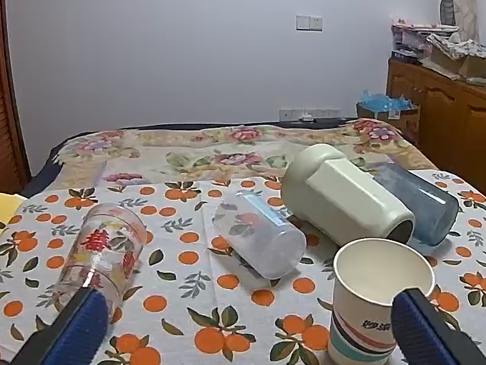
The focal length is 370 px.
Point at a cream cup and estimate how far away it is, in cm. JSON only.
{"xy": [344, 197], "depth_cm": 35.5}
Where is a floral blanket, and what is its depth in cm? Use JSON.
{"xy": [230, 143], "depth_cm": 140.6}
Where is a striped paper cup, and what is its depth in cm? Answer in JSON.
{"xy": [374, 307], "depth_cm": 20.4}
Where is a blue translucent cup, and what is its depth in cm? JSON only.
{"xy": [426, 203], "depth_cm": 37.8}
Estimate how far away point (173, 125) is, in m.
1.555
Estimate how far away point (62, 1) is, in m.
1.764
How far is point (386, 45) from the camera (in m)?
2.285
